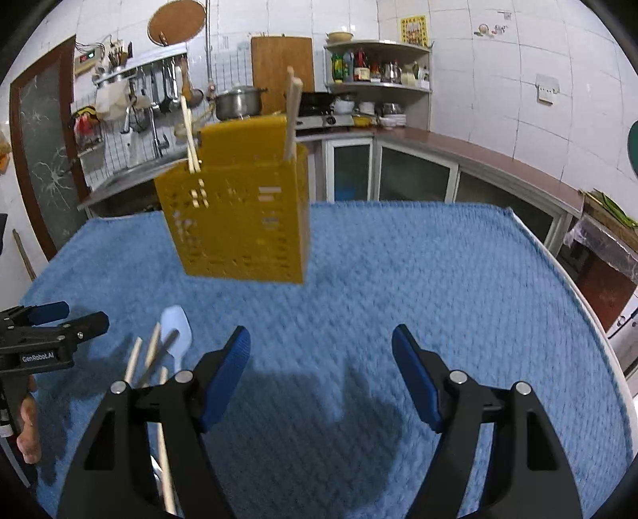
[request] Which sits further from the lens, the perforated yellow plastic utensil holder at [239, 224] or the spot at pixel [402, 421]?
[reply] the perforated yellow plastic utensil holder at [239, 224]
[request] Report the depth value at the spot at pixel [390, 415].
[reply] 14.8 centimeters
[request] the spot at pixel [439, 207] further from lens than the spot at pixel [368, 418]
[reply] yes
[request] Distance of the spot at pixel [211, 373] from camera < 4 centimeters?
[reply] no
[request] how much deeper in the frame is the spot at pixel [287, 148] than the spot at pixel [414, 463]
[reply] 6.7 centimeters
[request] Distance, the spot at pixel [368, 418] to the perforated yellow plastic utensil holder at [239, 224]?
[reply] 20.1 centimeters
